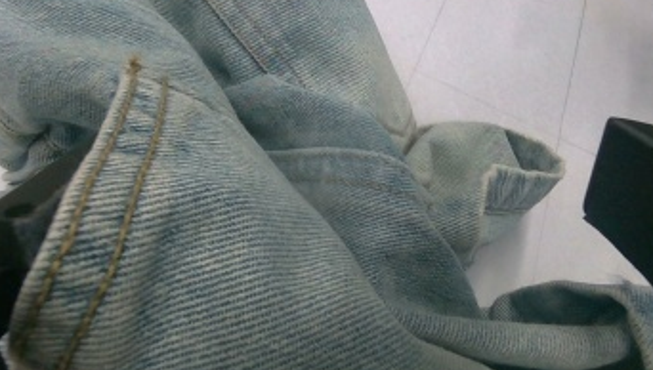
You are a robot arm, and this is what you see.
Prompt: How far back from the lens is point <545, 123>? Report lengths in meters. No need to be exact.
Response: 0.23

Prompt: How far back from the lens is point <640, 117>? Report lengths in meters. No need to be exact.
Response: 0.25

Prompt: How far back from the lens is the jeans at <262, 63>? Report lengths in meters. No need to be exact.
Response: 0.13

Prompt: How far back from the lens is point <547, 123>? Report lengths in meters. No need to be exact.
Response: 0.23

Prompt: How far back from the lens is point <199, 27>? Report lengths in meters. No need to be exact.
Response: 0.14

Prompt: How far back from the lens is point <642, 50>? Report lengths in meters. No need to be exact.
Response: 0.27

